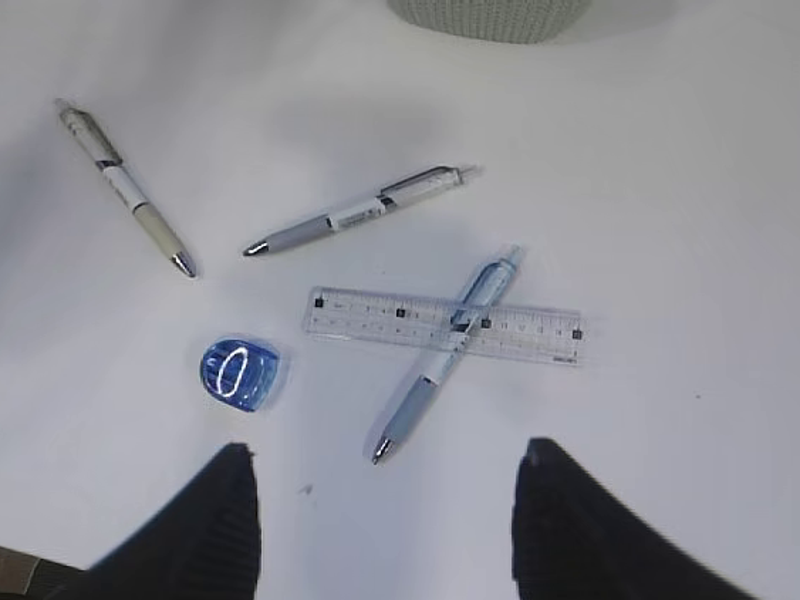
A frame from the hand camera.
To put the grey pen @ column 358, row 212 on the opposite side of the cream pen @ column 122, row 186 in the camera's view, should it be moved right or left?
left
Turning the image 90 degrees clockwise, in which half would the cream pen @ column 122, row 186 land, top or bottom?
top
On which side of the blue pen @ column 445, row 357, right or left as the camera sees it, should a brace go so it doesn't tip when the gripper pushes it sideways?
right
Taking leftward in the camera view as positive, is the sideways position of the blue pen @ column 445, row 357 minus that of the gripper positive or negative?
negative
